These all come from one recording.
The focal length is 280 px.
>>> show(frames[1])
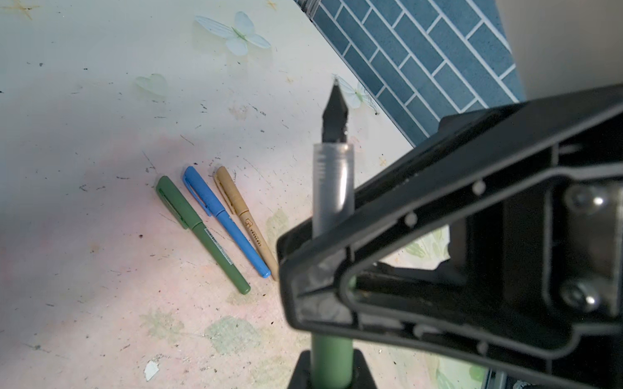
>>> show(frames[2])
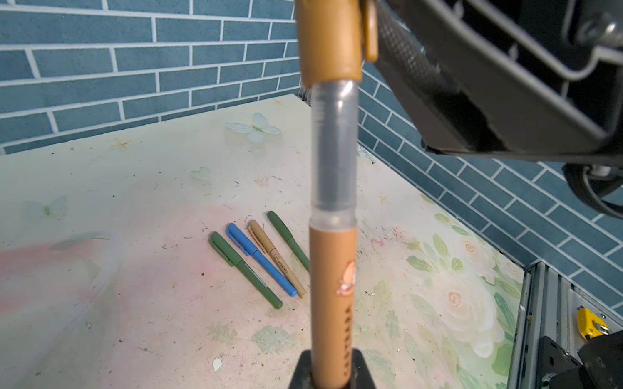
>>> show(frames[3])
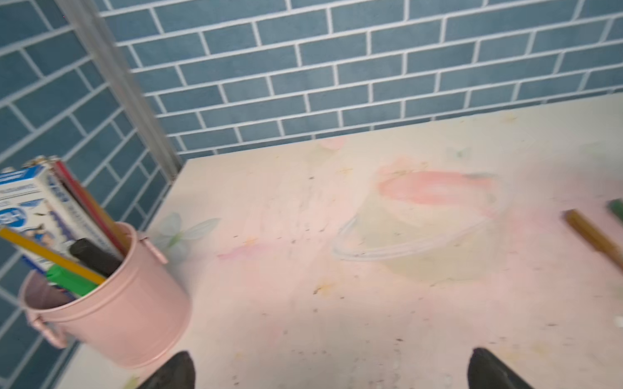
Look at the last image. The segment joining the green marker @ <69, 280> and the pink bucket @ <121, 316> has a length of 51 mm.
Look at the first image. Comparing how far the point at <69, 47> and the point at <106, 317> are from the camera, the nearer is the point at <106, 317>.
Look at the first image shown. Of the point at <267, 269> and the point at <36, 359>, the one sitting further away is the point at <267, 269>.
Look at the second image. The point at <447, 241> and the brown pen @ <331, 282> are 562 mm apart.
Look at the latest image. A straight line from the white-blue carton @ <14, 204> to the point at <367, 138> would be 462 mm long.
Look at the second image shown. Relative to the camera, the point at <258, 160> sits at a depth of 549 mm.
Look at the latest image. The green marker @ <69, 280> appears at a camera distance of 245 mm.
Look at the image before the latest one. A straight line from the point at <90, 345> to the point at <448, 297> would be 477 mm long.
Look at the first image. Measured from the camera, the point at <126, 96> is 320 mm away.
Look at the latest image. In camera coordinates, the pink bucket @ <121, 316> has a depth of 267 mm.
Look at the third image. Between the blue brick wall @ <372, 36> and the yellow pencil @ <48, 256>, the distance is 474 mm.
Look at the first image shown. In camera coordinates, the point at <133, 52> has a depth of 351 mm.
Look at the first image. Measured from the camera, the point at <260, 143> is 377 mm away.
